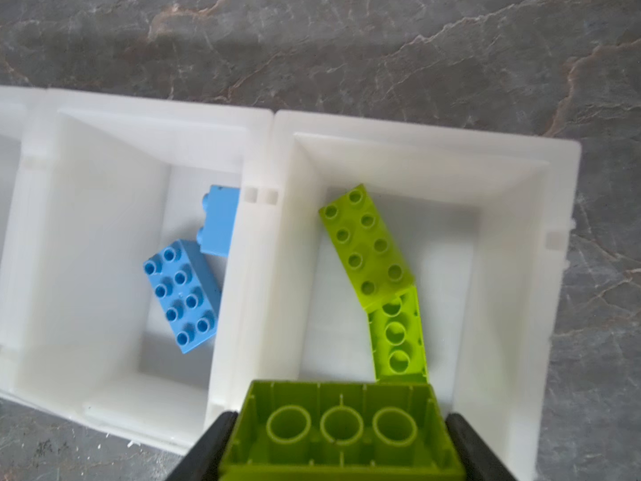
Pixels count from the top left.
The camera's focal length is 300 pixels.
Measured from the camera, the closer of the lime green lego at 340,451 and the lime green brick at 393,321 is the lime green lego.
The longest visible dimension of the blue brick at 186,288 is 6.2 centimetres.
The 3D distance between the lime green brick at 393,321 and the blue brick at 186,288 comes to 13.3 centimetres.
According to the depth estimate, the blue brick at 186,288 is 19.2 centimetres from the camera.
